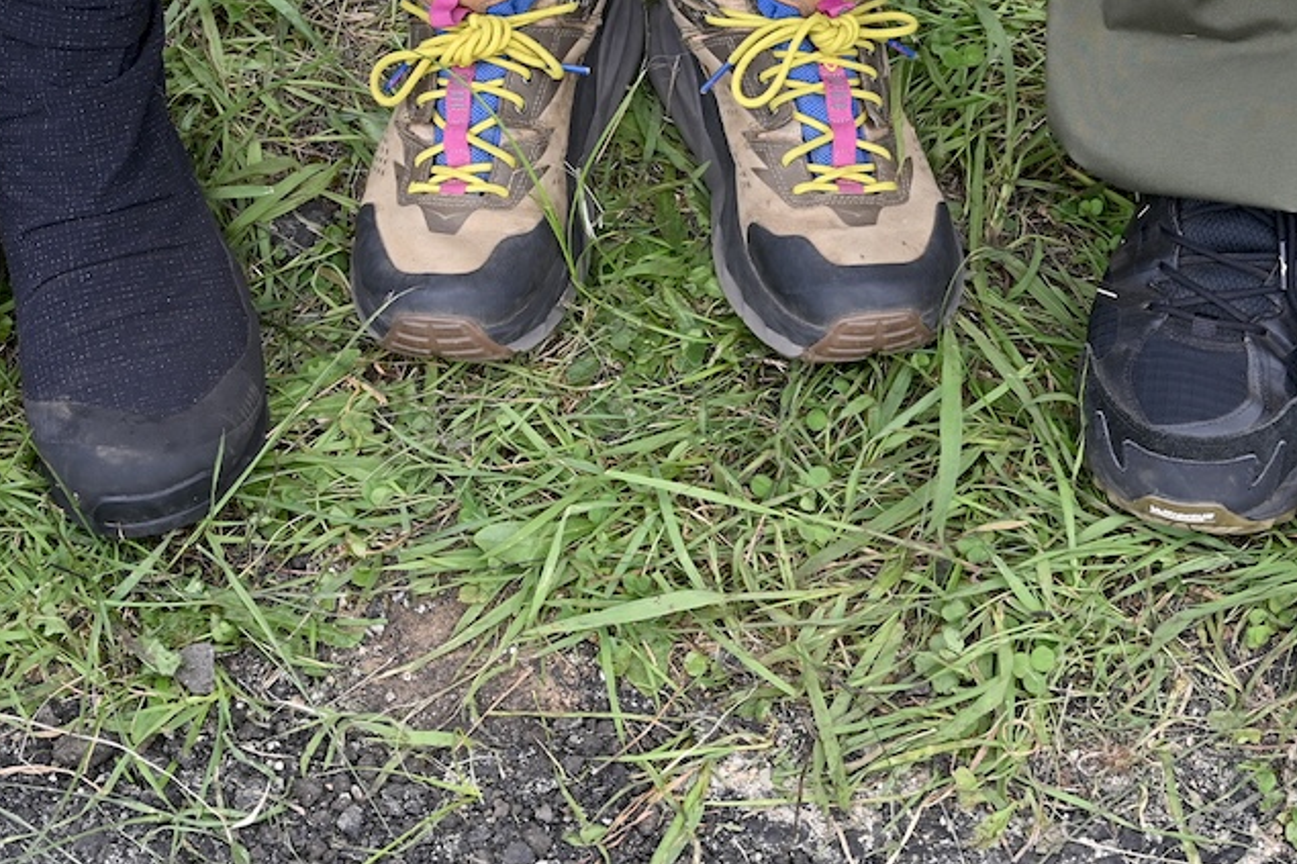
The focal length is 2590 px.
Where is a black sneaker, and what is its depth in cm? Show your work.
Pixel: (1216, 362)
Edge pixels: (1179, 525), (1253, 207)
Span in pixels = √((1253 − 1179)² + (525 − 207)²) = 326 px
Actual span ≈ 13.6 cm
Depth = focal length × actual span ÷ span in pixels = 2590 × 13.6 ÷ 326 = 108.0 cm
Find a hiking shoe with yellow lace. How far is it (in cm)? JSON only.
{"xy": [491, 154], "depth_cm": 113.9}
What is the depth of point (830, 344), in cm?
110.9
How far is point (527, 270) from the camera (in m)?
1.13
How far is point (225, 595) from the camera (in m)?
1.06
